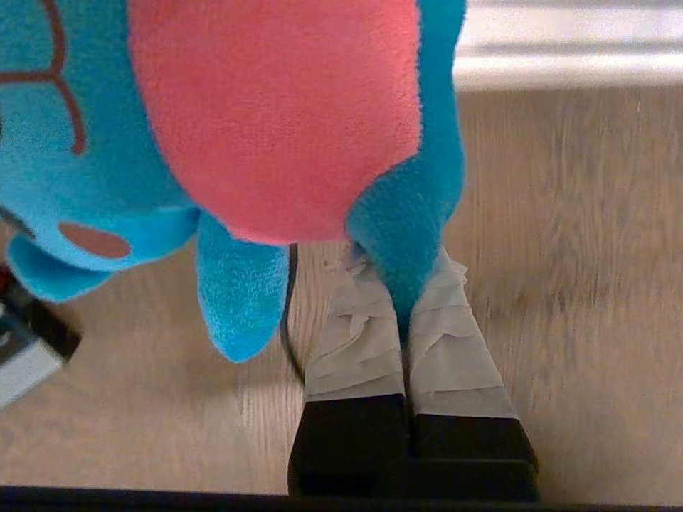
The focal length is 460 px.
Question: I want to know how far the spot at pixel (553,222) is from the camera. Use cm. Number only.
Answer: 60.1

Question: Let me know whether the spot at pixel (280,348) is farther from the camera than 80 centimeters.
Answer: no

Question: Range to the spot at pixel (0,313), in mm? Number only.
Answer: 416

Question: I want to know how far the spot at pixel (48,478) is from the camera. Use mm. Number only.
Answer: 523

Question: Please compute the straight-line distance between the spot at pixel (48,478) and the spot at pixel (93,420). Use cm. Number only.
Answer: 8.7

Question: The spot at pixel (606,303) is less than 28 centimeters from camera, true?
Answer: no

